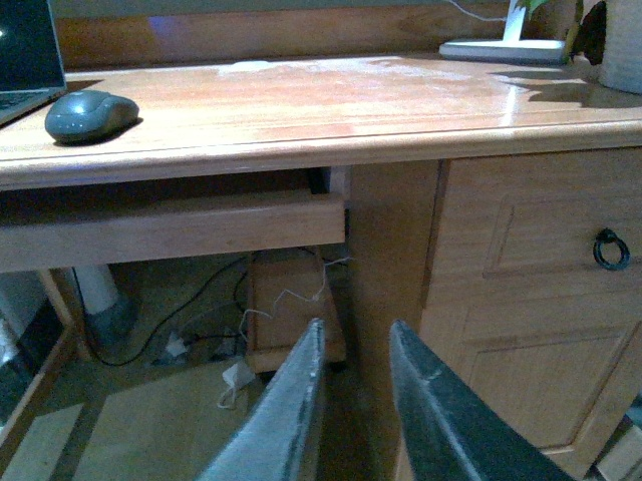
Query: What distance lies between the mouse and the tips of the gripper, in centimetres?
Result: 34.3 centimeters
